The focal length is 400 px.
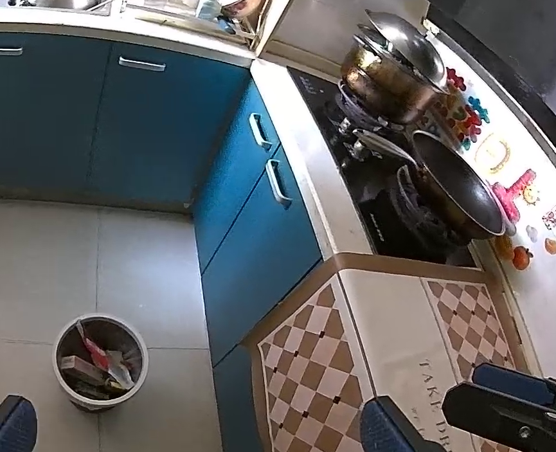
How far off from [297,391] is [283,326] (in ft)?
0.439

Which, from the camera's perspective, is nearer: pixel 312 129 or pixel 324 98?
pixel 312 129

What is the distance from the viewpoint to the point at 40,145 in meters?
1.049

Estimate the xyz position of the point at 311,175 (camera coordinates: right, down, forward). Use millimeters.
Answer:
(69, -101, 782)

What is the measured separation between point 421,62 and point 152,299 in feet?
3.609

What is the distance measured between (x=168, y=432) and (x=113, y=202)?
33.52 inches

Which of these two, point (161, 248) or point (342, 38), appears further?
point (161, 248)

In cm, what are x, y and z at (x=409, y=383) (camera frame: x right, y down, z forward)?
(22.2, 24.0, 56.7)

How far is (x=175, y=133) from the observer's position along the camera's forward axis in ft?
3.868

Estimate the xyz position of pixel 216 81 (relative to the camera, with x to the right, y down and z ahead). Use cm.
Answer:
(-16.0, -42.4, 107.6)

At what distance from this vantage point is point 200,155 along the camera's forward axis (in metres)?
1.280

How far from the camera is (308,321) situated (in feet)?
2.263

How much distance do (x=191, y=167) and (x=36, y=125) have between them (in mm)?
540

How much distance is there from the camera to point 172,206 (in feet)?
4.788

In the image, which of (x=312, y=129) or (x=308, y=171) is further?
(x=312, y=129)

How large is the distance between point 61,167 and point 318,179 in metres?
0.873

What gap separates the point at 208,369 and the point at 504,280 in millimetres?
937

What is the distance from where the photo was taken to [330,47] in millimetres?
1167

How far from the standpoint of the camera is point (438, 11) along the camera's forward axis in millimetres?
1004

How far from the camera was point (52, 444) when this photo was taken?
2.636ft

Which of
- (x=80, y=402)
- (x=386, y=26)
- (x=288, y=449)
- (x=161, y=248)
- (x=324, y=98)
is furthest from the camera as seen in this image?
(x=161, y=248)

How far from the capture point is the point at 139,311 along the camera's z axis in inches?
47.18

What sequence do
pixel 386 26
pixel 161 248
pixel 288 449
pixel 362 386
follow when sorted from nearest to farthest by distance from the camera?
pixel 362 386 → pixel 288 449 → pixel 386 26 → pixel 161 248
